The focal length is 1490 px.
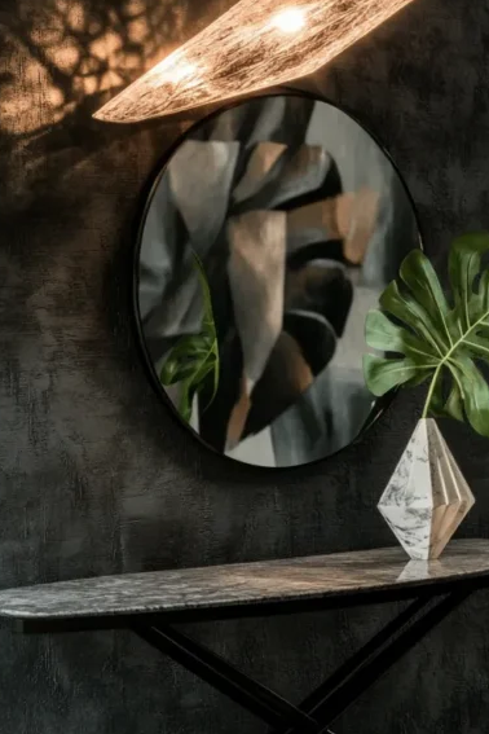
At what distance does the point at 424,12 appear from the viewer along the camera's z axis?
14.0ft

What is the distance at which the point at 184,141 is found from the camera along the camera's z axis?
3716 millimetres

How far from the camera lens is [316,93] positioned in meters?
4.00

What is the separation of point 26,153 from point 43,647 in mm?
1162

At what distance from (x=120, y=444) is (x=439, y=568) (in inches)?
32.6

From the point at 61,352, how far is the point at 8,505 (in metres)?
0.38

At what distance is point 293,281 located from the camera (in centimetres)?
393

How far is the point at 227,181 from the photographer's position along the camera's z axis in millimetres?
3804

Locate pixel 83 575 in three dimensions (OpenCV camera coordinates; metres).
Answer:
(-0.39, 0.50, 3.58)

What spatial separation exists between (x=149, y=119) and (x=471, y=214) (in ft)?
3.77

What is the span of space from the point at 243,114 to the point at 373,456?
1.02 metres

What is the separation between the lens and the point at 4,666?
346cm

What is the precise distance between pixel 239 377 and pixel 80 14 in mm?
973

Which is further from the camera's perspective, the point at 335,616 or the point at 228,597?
the point at 335,616

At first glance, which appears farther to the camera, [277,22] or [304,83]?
[304,83]

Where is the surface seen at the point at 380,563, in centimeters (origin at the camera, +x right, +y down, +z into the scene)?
(34, 49, 371)

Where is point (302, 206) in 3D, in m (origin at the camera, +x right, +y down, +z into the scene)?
(0.15, -0.42, 3.95)

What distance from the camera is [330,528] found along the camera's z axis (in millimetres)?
4060

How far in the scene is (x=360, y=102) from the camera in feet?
13.6

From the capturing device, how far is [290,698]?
3978 millimetres
